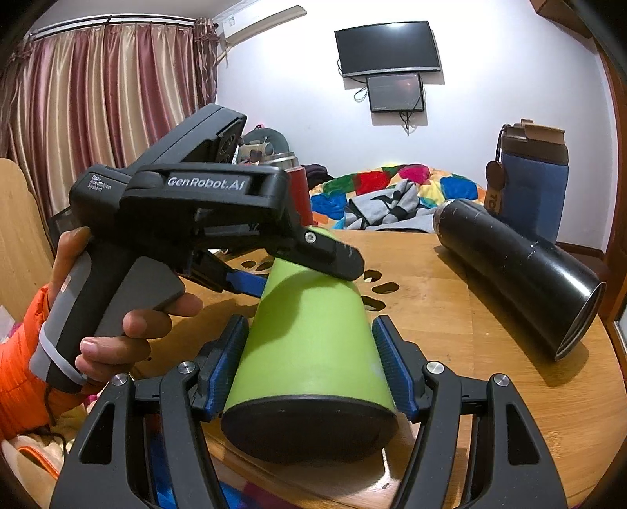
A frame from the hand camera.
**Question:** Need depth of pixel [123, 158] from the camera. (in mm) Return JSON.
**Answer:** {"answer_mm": 1309}

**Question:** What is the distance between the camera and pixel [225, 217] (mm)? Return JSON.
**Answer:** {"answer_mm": 85}

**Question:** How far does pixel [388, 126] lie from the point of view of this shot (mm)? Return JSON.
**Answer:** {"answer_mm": 1533}

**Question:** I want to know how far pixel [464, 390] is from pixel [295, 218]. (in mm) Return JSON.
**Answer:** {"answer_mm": 94}

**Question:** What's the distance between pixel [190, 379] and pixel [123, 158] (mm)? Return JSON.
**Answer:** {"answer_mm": 2002}

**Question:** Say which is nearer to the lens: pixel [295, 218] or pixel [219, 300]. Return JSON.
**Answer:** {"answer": "pixel [295, 218]"}

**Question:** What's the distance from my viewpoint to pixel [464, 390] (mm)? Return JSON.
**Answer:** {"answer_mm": 61}

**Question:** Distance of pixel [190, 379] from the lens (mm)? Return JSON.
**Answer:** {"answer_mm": 69}

